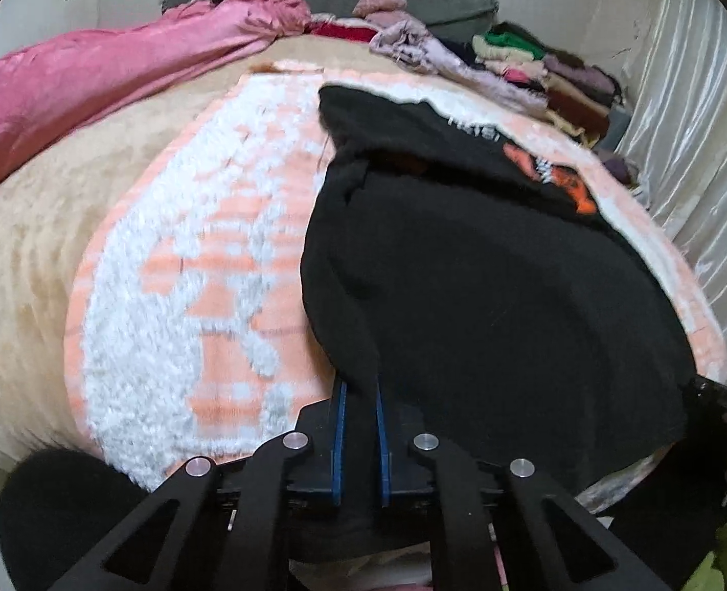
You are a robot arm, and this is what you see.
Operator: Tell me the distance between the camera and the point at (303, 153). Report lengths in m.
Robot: 0.253 m
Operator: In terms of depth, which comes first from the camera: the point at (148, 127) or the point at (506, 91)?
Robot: the point at (148, 127)
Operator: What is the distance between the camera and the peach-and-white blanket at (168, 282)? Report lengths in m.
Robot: 0.143 m
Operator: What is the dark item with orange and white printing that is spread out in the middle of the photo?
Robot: A black garment
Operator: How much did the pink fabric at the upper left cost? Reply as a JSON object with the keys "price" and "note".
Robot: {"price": null, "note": "The photo doesn't show what the pink fabric cost."}
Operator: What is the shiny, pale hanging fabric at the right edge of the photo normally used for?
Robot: It is normally used as a curtain, to cover a window or screen off part of a room.
